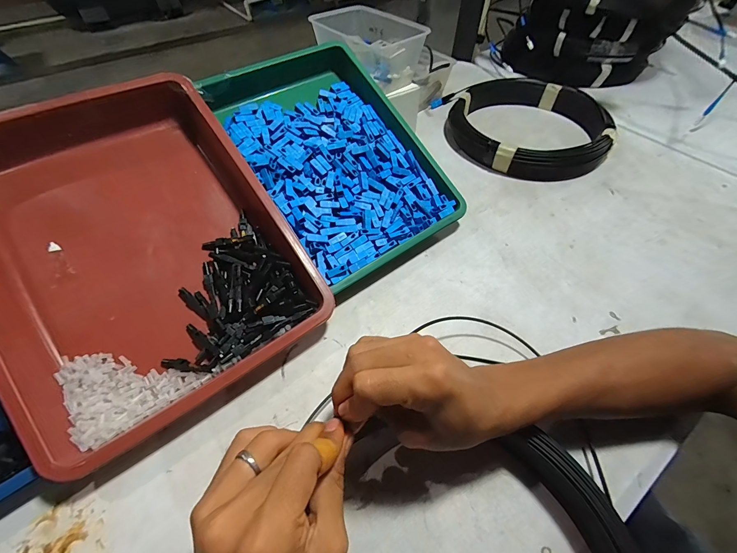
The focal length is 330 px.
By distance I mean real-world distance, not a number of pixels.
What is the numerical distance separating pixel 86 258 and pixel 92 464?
0.205 meters

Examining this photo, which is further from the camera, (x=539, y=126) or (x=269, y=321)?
(x=539, y=126)

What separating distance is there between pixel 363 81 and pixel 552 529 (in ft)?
1.782

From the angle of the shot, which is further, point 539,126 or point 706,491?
point 706,491

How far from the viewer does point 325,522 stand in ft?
0.606

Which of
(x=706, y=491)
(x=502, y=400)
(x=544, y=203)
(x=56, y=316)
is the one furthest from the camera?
(x=706, y=491)

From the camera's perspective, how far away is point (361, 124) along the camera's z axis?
46.0cm

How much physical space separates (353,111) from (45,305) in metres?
0.421

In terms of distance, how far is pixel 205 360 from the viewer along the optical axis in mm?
334

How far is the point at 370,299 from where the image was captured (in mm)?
392

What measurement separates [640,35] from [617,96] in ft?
0.321

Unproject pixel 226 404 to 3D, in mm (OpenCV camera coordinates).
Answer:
(-138, 125, 320)

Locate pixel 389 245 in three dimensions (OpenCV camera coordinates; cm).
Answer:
(2.6, -3.9, 41.5)

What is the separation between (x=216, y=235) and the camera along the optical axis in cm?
38.4

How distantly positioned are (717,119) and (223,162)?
88.7cm

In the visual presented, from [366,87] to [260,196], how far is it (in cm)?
24.3

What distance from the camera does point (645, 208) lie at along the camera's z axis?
0.470 meters

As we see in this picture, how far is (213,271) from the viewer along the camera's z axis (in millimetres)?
362

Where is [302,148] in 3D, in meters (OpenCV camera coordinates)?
(-0.086, -0.167, 0.428)

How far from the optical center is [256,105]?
1.458 ft

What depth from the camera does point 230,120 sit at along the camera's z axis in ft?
1.413

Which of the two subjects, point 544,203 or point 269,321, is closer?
point 269,321

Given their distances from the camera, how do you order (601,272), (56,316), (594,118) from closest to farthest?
(56,316)
(601,272)
(594,118)
